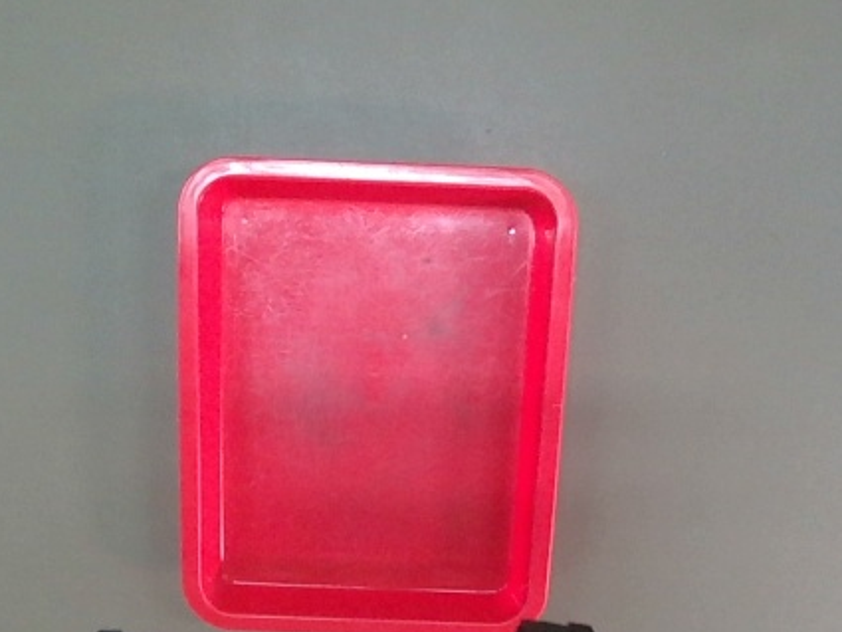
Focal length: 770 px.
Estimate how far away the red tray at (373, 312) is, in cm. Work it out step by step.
True size: about 26.2 cm
Opposite edges: (181, 392), (562, 403)
Size in the image = sqrt((562 - 181)^2 + (403 - 392)^2) = 381 px
Distance from the camera = focal length * true size / size in the image = 770 * 26.2 / 381 = 53.0 cm
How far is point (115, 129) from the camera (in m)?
0.524
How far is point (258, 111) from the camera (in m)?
0.522
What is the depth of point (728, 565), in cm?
57.9
